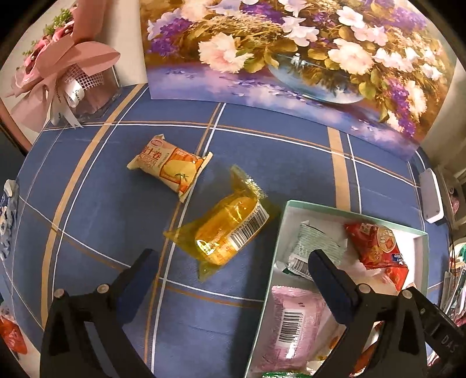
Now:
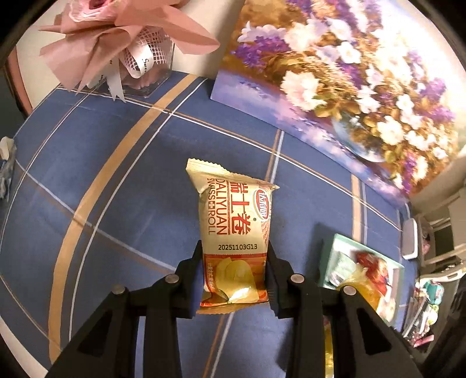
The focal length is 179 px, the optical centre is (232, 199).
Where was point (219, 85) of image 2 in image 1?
[152, 84]
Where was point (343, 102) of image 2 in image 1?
[271, 45]
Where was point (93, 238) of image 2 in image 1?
[62, 240]
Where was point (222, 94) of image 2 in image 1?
[157, 91]
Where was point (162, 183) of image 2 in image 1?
[104, 184]
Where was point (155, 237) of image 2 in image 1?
[97, 231]
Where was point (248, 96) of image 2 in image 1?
[178, 83]
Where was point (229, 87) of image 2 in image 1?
[160, 82]
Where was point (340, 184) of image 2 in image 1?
[308, 140]
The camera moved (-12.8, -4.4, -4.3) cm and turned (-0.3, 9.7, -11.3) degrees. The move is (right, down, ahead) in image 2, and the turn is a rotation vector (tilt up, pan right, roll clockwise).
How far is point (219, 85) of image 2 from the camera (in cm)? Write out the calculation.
Same point in image 1: (152, 84)
Lens distortion: too large to triangulate
Depth ≈ 28.7 cm
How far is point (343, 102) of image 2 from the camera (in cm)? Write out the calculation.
Same point in image 1: (271, 45)
Lens distortion: too large to triangulate
Depth ≈ 23.8 cm
